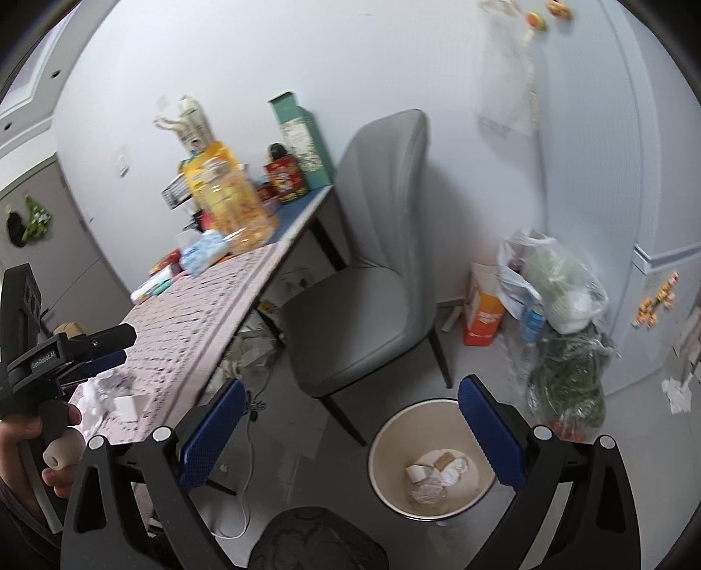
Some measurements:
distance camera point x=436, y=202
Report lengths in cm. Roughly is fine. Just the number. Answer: 87
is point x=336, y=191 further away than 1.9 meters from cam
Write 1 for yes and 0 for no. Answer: 0
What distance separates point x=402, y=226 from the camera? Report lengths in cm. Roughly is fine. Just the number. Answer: 49
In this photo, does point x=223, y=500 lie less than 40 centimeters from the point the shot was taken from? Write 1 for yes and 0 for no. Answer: 0
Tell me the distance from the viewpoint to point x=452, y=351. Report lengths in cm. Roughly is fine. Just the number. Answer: 103
